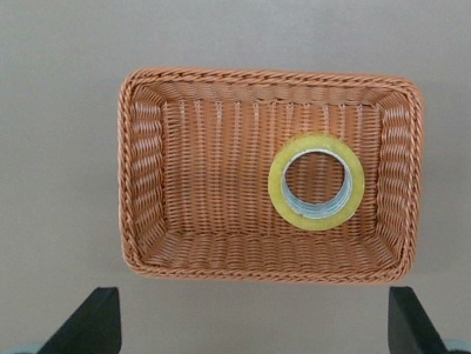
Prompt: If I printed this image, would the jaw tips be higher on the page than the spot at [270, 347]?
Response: yes

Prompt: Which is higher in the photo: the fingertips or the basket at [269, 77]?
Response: the basket at [269, 77]

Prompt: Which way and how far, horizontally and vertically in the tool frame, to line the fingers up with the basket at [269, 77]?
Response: 0.7 centimetres left, 8.5 centimetres up

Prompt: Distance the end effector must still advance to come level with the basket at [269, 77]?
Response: 35.2 centimetres

